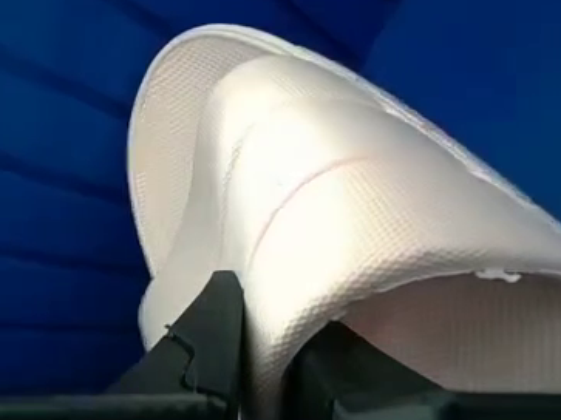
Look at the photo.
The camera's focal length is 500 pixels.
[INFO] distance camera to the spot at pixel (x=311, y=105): 112 mm
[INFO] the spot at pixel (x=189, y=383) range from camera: 60 mm
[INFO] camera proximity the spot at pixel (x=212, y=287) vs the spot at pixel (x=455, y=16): The spot at pixel (x=212, y=287)
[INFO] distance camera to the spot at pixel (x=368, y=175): 94 mm
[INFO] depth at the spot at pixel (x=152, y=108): 157 mm
